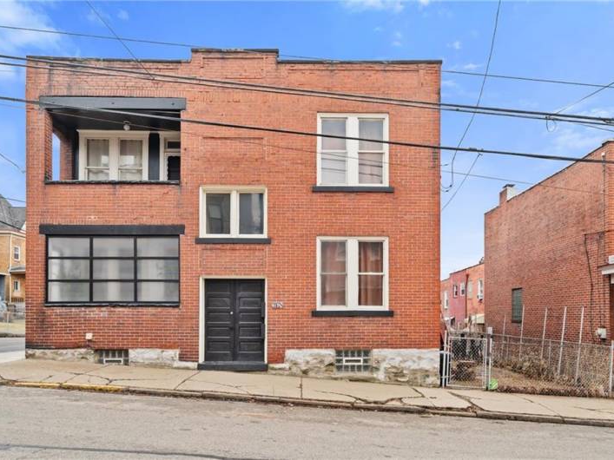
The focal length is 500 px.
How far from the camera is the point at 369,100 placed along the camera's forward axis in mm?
12243

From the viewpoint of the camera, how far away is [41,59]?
11987mm

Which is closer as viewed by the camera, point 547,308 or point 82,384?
point 82,384

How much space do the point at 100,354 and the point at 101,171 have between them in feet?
16.1

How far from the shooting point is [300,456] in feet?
20.3

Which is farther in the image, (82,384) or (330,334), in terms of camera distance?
(330,334)

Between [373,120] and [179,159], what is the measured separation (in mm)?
5374

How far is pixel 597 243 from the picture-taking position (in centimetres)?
1449

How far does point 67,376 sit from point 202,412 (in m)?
3.88

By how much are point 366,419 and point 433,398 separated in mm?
2450

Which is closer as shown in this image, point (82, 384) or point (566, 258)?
point (82, 384)

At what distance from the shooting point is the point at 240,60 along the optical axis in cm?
1244

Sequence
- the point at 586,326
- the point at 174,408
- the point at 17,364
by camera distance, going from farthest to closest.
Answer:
the point at 586,326, the point at 17,364, the point at 174,408

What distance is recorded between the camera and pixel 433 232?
12.3 m

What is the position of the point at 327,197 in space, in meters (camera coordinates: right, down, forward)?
(0.51, -0.81, 12.33)

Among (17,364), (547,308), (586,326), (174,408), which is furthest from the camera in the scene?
(547,308)

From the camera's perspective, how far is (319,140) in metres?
12.5

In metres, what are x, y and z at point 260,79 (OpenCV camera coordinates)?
(-1.17, -3.77, 12.45)

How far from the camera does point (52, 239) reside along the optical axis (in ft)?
40.4

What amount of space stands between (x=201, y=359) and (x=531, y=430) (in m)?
7.31

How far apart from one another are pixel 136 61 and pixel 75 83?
5.36 ft

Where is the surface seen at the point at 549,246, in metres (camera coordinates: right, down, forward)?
(8.61, 0.60, 17.78)

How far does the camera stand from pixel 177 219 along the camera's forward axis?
12311 mm
